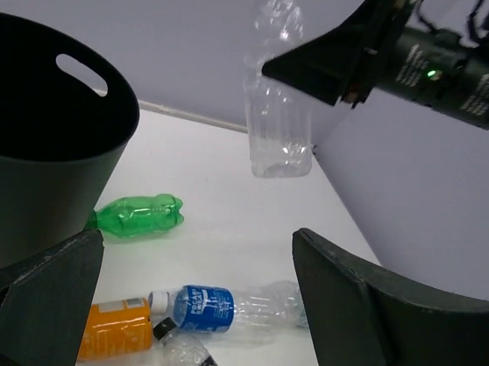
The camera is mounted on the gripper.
Counting pixel columns from the left edge, does the tall black plastic bin at [26, 144] come after the middle column? Format: JSON
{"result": "no"}
Does dragging the orange bottle at [117, 329] leftward take it away from the middle of the image? Format: JSON
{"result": "yes"}
If I add a logo on one half, which half keeps it off the orange bottle at [117, 329], left or right? Format: JSON
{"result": "right"}
